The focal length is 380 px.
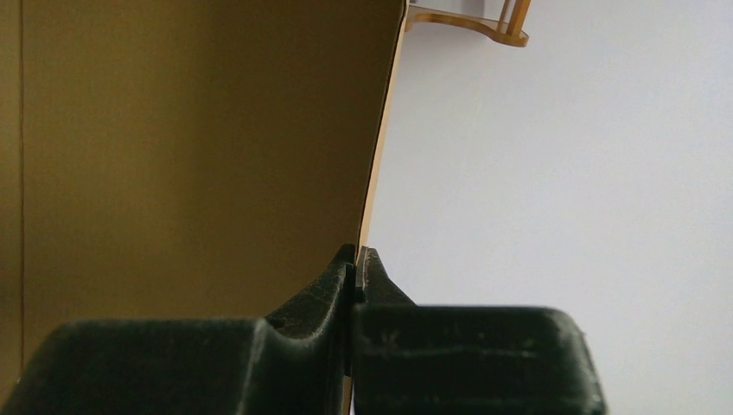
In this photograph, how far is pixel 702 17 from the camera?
483 millimetres

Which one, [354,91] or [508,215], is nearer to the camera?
[354,91]

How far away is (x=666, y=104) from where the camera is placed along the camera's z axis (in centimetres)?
53.1

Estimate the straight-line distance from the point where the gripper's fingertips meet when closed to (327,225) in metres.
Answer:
0.034

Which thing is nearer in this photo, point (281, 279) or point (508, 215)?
point (281, 279)

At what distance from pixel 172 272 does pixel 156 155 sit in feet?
0.195

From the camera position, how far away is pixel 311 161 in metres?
0.175

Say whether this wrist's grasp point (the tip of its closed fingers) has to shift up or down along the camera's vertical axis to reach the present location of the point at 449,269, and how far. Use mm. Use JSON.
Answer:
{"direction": "down", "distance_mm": 97}

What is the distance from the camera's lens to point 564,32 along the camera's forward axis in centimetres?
50.4

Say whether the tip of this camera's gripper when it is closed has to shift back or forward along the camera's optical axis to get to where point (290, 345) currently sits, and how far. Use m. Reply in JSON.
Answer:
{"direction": "back", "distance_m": 0.105}

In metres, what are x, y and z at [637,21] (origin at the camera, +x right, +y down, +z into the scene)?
(0.350, -0.244, 0.491)

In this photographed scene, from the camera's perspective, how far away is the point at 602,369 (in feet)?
2.455

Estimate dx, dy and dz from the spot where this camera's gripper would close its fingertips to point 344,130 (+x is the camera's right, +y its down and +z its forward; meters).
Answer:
(-0.007, -0.053, 0.022)

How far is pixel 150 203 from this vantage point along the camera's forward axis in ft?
0.604

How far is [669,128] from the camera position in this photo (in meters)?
0.544

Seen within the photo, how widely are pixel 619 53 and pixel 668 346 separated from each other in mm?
565

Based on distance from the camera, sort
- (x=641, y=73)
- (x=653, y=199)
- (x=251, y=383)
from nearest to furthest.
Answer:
(x=251, y=383) < (x=641, y=73) < (x=653, y=199)

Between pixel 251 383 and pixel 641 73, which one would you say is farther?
pixel 641 73

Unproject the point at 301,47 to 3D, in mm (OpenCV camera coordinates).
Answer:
(-32, -71, 168)

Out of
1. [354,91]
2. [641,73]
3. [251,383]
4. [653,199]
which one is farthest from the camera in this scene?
[653,199]

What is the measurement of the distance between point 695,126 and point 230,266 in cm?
66.2

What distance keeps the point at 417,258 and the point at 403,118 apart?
0.830 feet

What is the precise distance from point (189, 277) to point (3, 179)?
102 millimetres

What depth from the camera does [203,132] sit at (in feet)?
0.581

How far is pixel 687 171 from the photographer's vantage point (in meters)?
0.568

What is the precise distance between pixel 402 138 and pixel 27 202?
1.539 feet

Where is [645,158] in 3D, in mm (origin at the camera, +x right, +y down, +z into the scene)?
(414, -71, 565)
